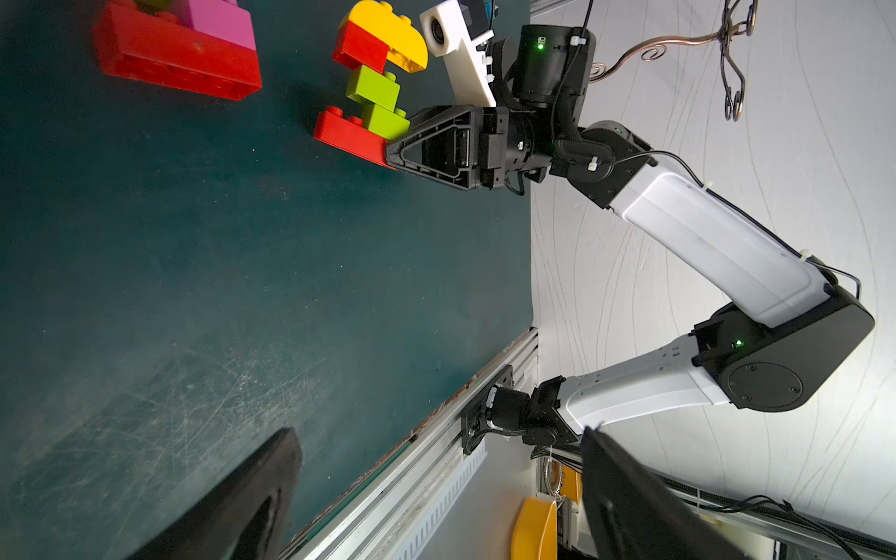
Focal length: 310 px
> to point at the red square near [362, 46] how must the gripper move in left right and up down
Left by 5.5cm, up by 11.9cm
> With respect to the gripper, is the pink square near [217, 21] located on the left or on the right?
Left
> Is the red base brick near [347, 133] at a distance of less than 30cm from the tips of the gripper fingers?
Yes
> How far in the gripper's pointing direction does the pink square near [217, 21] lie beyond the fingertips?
About 13.7cm
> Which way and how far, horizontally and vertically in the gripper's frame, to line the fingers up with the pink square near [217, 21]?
Left by 11.7cm, up by 12.3cm
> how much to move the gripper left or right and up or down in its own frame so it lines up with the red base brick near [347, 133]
Left by 6.9cm, up by 6.9cm
